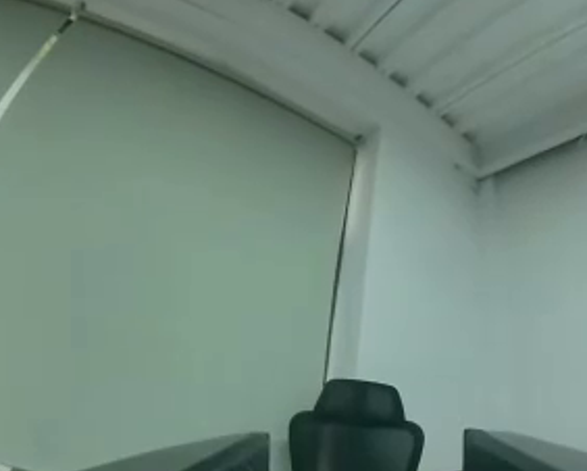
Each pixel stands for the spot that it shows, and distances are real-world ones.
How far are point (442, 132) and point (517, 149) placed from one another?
1.889 ft

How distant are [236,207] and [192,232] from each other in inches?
9.38

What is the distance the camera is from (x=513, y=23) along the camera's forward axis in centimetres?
131.5

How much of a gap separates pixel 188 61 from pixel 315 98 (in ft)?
2.332

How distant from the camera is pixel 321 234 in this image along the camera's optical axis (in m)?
1.682

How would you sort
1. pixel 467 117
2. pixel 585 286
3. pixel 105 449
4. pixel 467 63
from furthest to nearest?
pixel 467 117 > pixel 467 63 > pixel 585 286 > pixel 105 449

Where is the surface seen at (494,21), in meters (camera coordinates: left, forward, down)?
(-0.997, 1.350, -1.215)

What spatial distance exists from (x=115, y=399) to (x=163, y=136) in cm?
109.7

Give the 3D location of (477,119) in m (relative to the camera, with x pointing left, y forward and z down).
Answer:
(-1.277, 1.992, -0.886)

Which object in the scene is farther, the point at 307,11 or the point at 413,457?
the point at 307,11

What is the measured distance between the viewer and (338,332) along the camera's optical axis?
1.494 m

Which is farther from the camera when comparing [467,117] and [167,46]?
[467,117]

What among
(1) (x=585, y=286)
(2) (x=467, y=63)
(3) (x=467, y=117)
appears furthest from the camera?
(3) (x=467, y=117)

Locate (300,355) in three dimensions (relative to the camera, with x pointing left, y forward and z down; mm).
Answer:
(-19, 1422, 558)

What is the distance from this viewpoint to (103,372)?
106.4 centimetres

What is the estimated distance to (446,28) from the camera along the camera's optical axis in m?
1.487

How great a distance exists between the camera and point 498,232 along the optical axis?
6.482ft

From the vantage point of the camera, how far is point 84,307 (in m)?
1.110

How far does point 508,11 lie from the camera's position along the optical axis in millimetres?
1269

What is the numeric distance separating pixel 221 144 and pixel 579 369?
7.370 ft

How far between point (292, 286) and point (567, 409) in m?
1.663

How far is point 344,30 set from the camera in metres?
1.686

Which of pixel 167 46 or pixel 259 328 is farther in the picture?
pixel 167 46
